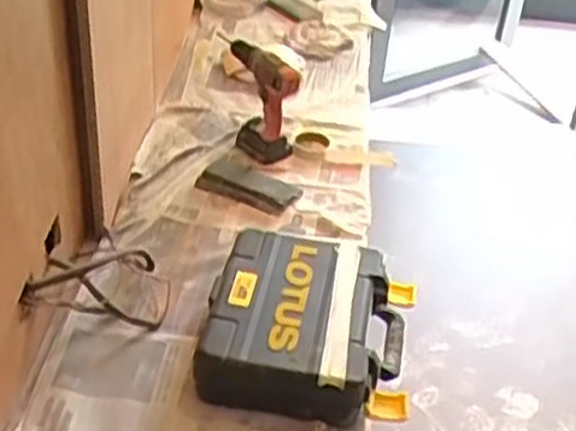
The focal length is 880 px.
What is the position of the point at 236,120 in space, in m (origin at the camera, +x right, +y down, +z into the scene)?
(-0.110, -0.202, 1.877)

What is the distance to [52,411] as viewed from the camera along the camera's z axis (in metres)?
1.243

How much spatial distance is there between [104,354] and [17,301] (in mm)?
171

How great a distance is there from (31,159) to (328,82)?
97.6 cm

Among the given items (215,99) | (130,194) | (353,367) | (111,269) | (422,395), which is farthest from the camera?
(422,395)

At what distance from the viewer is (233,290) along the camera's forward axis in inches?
52.59

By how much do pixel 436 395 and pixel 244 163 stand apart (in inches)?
35.24

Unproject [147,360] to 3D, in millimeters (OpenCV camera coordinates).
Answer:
(-216, 223, 1338)

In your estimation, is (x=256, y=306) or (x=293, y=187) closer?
(x=256, y=306)

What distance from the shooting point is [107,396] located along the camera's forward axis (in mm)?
1276

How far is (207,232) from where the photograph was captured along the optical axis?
62.55 inches

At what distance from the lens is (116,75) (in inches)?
62.84

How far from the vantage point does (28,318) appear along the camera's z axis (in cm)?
126.8

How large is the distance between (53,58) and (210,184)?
511mm

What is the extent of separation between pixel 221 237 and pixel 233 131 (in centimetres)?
33.9

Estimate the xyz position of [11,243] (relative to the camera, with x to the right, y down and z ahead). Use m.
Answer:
(-0.379, 0.039, 1.189)

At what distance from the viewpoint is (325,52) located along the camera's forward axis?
2.136 metres

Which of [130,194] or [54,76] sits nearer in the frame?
[54,76]

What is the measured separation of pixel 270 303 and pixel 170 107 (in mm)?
745

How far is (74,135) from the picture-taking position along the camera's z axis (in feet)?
4.582

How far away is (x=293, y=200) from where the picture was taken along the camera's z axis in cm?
170.2

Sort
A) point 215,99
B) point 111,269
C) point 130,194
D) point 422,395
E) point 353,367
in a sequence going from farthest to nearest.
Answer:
point 422,395, point 215,99, point 130,194, point 111,269, point 353,367

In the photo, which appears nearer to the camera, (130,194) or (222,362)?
(222,362)
